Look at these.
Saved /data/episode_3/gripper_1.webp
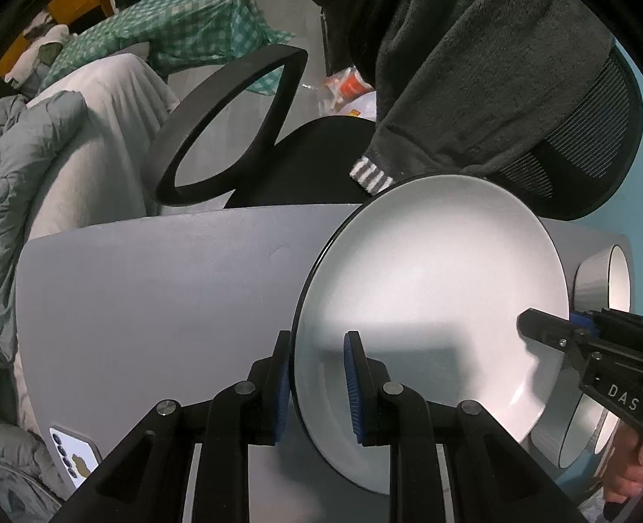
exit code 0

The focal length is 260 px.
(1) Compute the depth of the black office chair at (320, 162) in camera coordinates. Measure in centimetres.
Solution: 38.8
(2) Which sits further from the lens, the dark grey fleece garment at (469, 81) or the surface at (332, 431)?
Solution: dark grey fleece garment at (469, 81)
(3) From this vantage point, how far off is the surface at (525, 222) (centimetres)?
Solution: 11.3
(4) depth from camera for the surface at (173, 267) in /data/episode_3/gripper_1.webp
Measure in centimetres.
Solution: 14.4
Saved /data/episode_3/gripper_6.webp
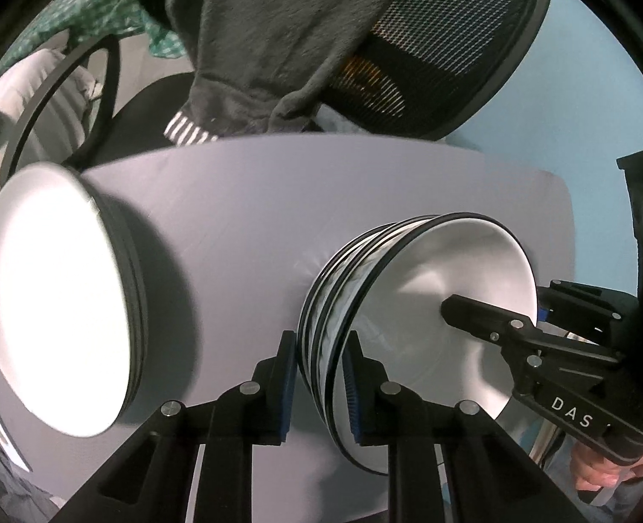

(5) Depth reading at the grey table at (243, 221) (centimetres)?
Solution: 16.0
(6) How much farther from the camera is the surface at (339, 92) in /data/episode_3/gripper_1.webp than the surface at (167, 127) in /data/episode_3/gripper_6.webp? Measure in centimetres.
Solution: 45.5
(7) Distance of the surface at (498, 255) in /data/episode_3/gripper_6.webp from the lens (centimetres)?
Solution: 11.2
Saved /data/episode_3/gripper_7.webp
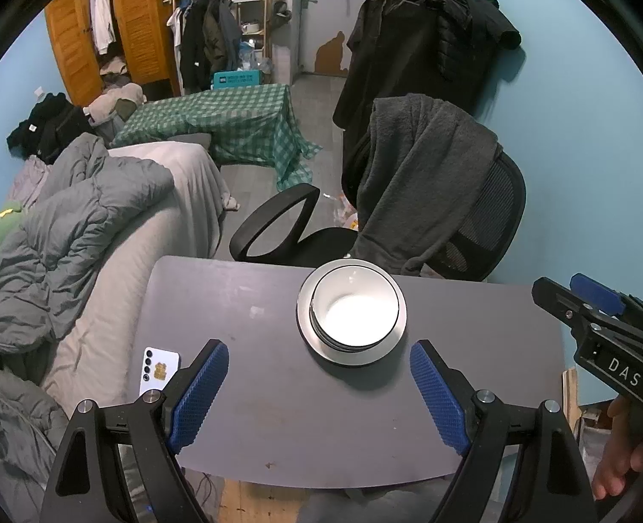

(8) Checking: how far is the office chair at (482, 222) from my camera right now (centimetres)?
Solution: 49.3
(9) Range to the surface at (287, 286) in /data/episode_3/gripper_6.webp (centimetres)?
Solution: 16.9
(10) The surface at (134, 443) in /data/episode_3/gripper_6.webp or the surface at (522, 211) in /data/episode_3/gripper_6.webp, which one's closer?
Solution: surface at (134, 443) in /data/episode_3/gripper_6.webp
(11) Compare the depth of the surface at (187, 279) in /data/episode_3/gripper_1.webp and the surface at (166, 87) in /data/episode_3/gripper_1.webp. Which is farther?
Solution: surface at (166, 87) in /data/episode_3/gripper_1.webp
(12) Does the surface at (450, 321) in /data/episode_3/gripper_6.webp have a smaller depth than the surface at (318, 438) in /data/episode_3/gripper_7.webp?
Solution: yes
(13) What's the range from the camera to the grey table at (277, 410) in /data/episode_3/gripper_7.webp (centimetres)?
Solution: 33.9
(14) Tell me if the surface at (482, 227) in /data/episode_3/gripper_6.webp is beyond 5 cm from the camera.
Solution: yes
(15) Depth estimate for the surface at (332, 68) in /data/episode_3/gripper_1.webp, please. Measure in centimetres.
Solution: 82.5
